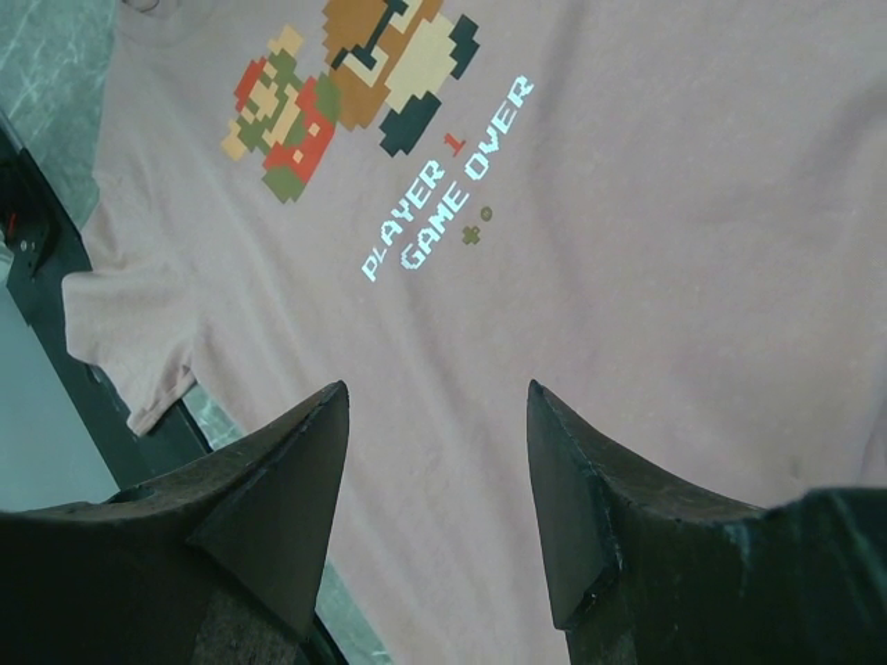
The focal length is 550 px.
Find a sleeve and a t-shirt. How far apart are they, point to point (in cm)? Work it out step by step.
Sleeve: at (130, 312), depth ≈ 45.5 cm
T-shirt: at (435, 204), depth ≈ 29.8 cm
Gap across the image ≈ 26.8 cm
Depth gap = 45.5 - 29.8 = 15.7 cm
Total distance = sqrt(gap across the image^2 + depth gap^2) = sqrt(26.8^2 + 15.7^2) = 31.1 cm
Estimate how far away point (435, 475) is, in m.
0.307
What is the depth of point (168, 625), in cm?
6.2
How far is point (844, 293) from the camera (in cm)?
20.5
